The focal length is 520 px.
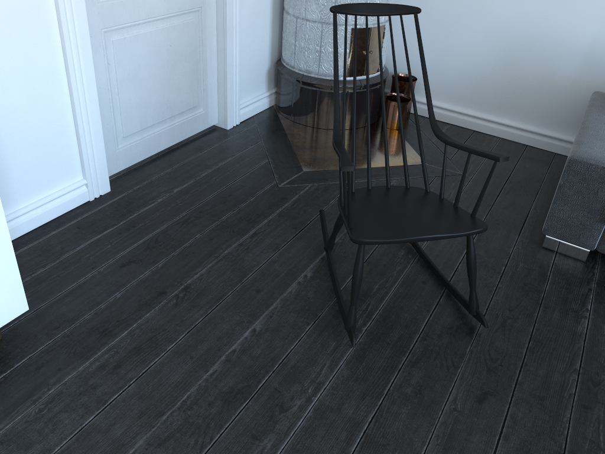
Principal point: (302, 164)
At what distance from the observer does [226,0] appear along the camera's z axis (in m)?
2.93

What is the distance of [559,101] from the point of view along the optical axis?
321 cm

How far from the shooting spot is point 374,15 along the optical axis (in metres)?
2.14

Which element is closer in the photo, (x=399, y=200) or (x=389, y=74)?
(x=399, y=200)

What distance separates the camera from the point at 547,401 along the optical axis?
5.54ft

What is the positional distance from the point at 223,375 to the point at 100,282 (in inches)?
26.4

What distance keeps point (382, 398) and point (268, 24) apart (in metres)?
2.44

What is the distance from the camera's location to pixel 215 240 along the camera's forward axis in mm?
2315

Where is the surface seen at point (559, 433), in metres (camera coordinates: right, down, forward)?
(0.79, 0.82, 1.59)

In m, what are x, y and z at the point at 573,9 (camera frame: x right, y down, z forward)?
(1.55, -0.89, 2.98)

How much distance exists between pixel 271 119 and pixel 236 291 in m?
1.67

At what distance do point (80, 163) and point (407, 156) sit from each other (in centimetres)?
181

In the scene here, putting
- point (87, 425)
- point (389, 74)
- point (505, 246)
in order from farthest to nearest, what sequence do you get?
point (389, 74) → point (505, 246) → point (87, 425)

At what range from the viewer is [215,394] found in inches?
64.4

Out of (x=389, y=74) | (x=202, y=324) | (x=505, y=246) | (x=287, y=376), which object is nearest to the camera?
(x=287, y=376)

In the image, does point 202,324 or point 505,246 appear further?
point 505,246

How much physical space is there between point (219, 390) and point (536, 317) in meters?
1.26

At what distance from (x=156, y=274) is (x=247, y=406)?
714 millimetres

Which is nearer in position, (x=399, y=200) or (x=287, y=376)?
(x=287, y=376)

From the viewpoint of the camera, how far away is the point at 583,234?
2278mm

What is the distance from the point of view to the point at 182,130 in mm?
3063

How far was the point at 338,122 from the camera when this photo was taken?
2013mm

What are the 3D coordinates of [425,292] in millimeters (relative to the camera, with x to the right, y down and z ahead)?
(499, 515, 2106)
